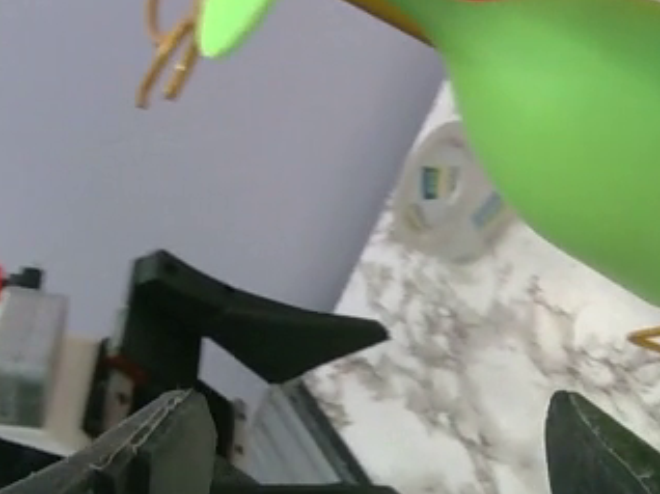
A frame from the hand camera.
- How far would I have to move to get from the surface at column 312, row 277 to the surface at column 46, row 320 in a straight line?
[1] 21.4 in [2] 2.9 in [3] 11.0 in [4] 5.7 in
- 1
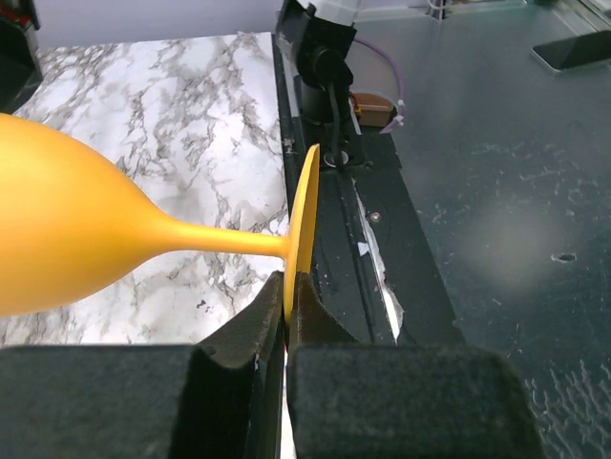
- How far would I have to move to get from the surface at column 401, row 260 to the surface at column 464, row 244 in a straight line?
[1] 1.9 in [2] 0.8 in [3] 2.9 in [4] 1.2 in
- 3
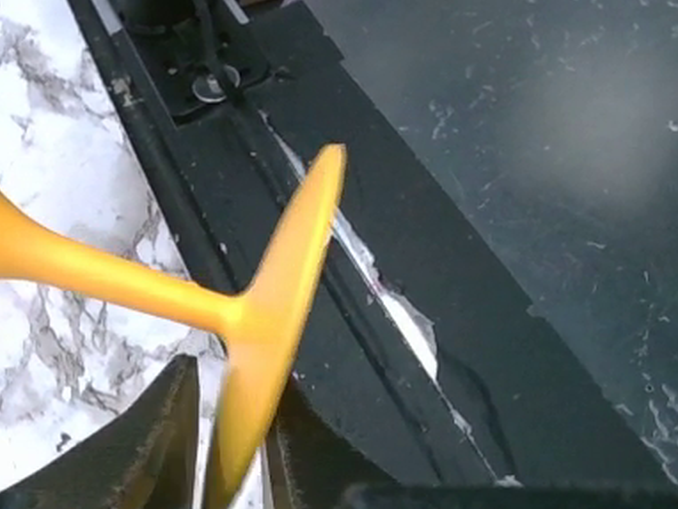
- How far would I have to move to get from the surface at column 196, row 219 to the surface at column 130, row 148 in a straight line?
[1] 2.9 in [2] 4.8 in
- 1
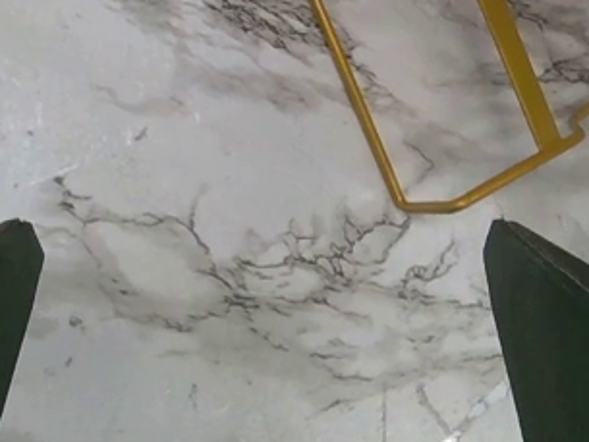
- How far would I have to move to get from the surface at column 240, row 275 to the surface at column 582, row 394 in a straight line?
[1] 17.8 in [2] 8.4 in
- 2
